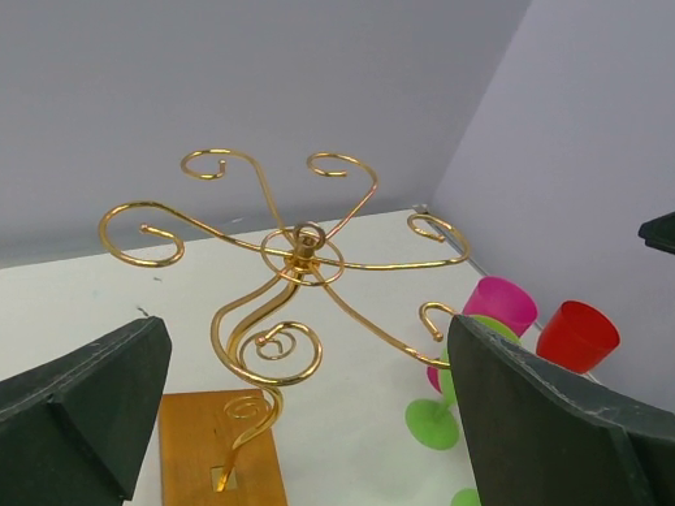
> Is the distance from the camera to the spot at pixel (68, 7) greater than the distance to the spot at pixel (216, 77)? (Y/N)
N
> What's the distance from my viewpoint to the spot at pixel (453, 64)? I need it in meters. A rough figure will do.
0.91
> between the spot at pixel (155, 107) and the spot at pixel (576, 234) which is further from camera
spot at pixel (576, 234)
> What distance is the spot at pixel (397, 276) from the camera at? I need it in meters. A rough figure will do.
0.89
